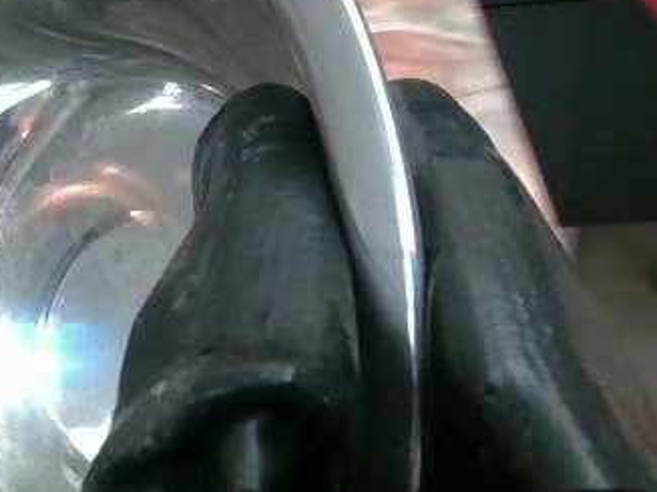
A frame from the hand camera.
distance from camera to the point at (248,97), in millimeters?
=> Approximately 77 millimeters
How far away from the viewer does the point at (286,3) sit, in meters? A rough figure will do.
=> Approximately 0.07 meters
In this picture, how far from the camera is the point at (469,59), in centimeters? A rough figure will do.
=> Approximately 38 centimeters
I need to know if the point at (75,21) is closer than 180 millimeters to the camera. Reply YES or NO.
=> YES
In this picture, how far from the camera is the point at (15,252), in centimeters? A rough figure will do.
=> Approximately 14 centimeters
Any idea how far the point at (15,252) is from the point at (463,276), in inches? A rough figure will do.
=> Approximately 4 inches
